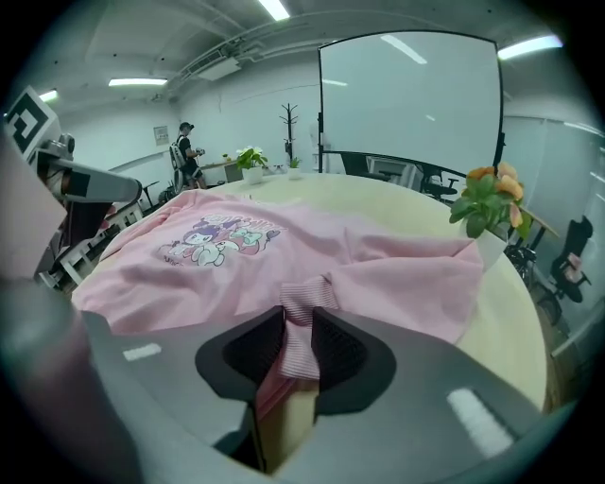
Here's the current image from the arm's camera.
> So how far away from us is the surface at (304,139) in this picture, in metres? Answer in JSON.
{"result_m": 2.52}
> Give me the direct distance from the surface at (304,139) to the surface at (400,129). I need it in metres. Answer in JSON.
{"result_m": 2.35}
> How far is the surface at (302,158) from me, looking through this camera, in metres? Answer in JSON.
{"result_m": 2.73}
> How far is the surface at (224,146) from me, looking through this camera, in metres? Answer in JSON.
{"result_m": 3.06}
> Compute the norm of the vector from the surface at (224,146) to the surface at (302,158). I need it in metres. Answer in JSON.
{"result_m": 2.13}
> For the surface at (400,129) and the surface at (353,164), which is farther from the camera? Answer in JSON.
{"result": "surface at (353,164)"}
